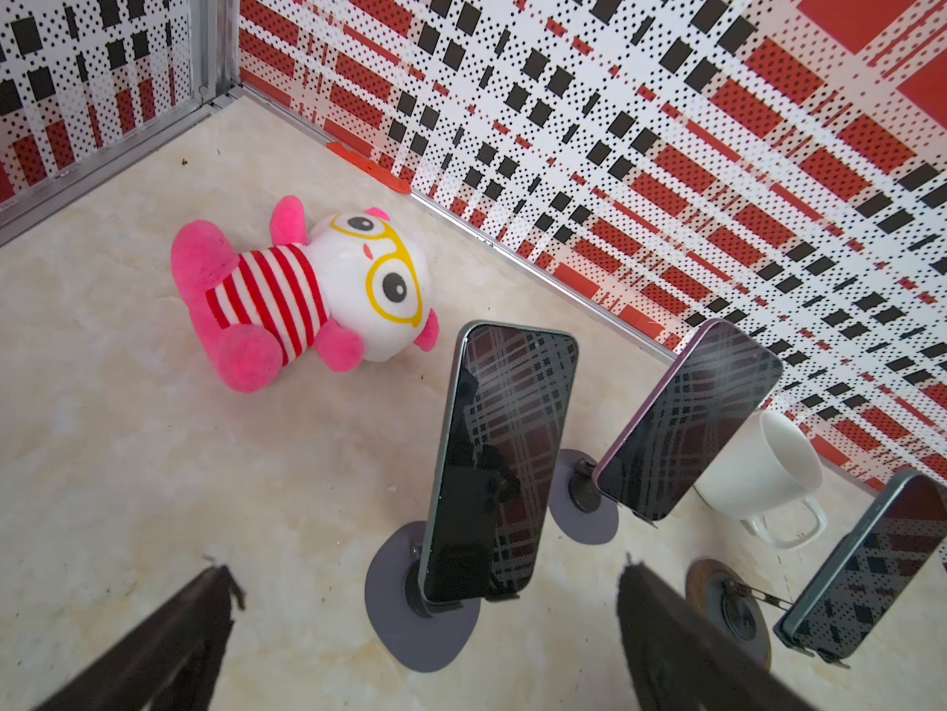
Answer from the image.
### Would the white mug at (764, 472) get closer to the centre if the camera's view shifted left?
no

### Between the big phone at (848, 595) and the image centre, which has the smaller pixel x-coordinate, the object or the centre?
the centre

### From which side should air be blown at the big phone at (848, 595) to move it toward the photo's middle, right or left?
right

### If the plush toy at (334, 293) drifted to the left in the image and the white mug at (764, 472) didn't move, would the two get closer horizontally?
no

